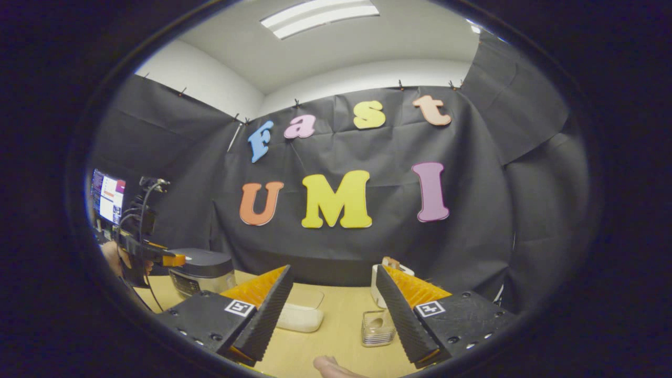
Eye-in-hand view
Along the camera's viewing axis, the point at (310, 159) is 96.0 centimetres out.
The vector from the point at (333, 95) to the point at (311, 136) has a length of 45.1 centimetres.
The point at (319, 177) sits 91.2 centimetres from the camera.
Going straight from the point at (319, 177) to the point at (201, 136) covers 118.4 centimetres.
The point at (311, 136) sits 100.4 centimetres from the camera.
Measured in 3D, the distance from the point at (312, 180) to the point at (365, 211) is 34.8 centimetres.
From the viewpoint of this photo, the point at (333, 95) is 104.4 centimetres away.
